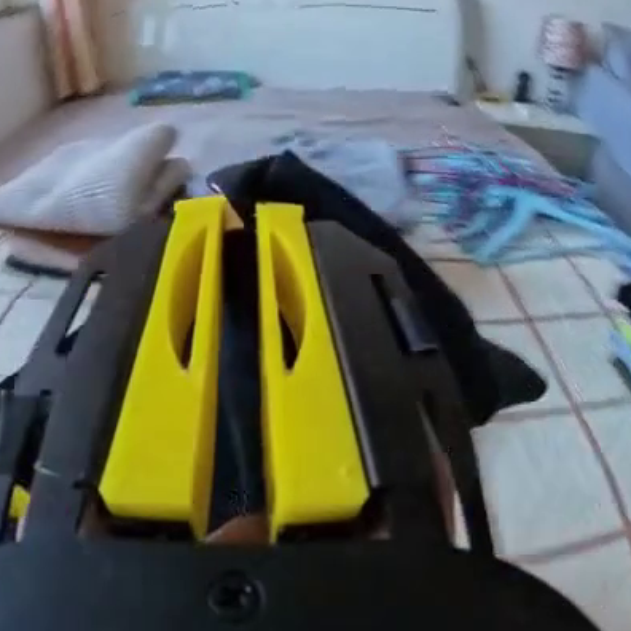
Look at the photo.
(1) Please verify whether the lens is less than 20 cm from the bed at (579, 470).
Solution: no
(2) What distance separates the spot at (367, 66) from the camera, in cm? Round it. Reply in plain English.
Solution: Looks like 199 cm.
